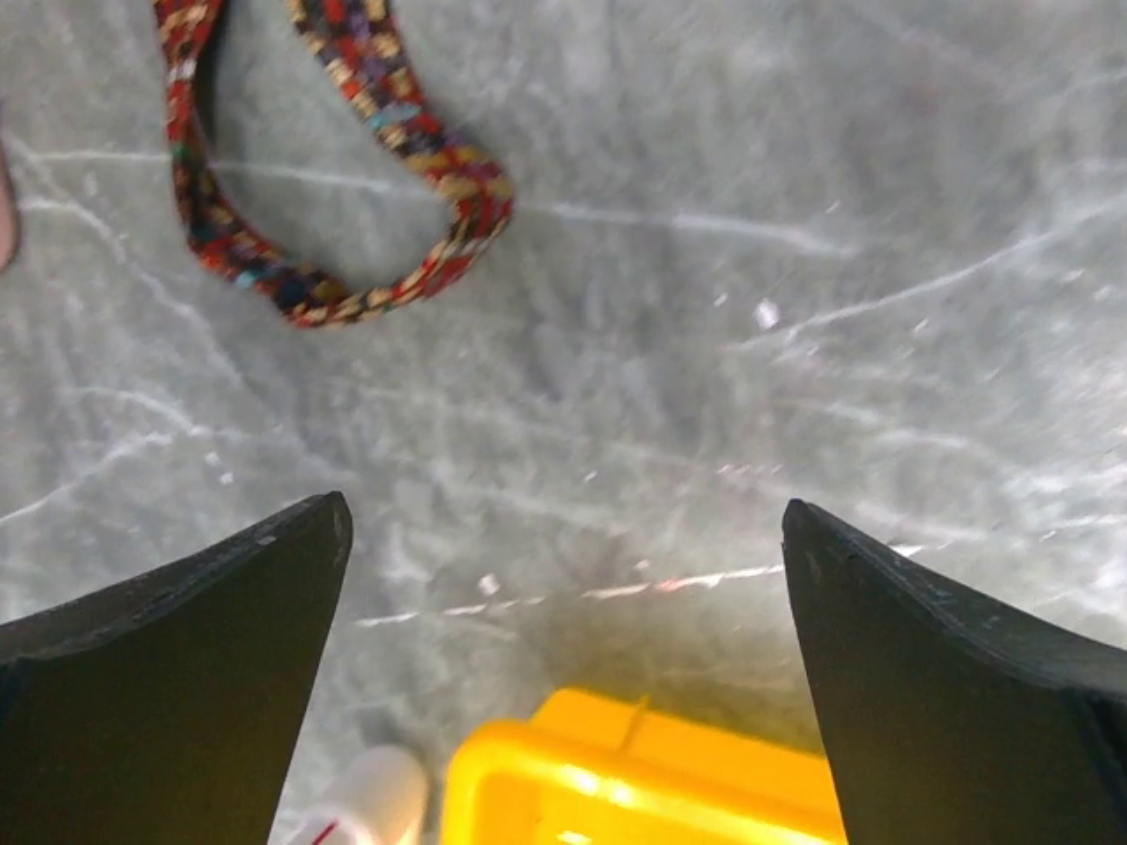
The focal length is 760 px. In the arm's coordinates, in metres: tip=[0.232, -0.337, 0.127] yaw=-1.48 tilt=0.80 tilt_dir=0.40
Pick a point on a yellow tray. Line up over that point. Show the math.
Yellow tray: pixel (604, 773)
Where the gripper would land: (679, 434)
Gap right in the picture ≈ -0.008 m
Gap up in the picture ≈ -0.092 m
Picture right, in the arm's axes = (cos(yaw), sin(yaw)) = (cos(-1.48), sin(-1.48)) = (0.091, -0.996)
Picture up, in the arm's axes = (-sin(yaw), cos(yaw)) = (0.996, 0.091)
Move = gap right × picture right + gap up × picture up = -0.008 × (0.091, -0.996) + (-0.092) × (0.996, 0.091) = (-0.092, 0.000) m
Goal = tip + move = (0.232, -0.337) + (-0.092, 0.000) = (0.140, -0.337) m
Distance to move = √((-0.092)² + 0.000²) = 0.092 m
Lined up before the move (within 0.02 m)? 0.092 ≥ 0.02, so no
